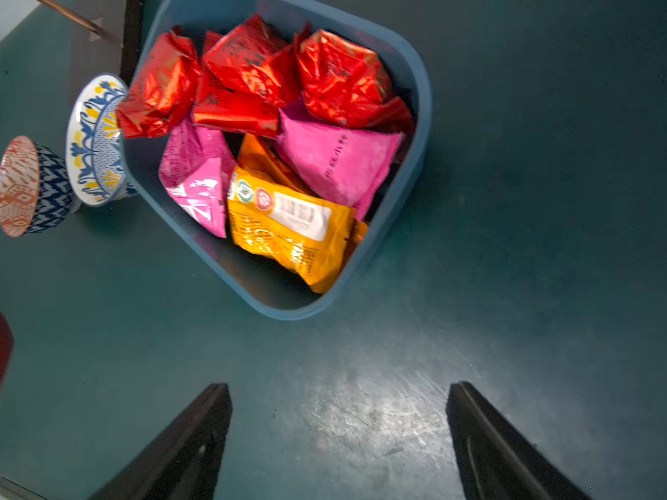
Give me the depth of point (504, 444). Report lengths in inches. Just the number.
2.8

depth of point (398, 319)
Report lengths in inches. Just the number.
10.5

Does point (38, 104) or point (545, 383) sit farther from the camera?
point (38, 104)

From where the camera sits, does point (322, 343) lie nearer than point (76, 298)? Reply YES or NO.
YES.

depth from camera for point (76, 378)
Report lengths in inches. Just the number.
17.0

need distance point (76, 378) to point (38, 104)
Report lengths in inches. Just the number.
18.0

